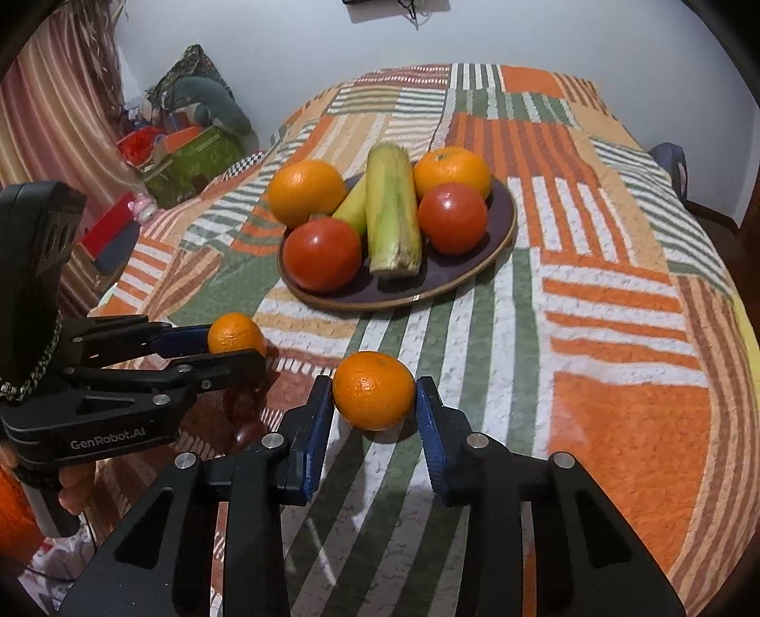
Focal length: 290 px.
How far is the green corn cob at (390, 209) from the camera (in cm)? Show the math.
Actual span ≈ 3.3 cm
Endpoints: (365, 211), (417, 208)
Apparent span = sqrt((417 - 365)^2 + (211 - 208)^2) = 52 px
Depth = focal length * actual span / apparent span = 290 * 3.3 / 52 = 18.4 cm
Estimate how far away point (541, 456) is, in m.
0.095
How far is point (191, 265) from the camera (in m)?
0.279
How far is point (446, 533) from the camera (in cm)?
8.5
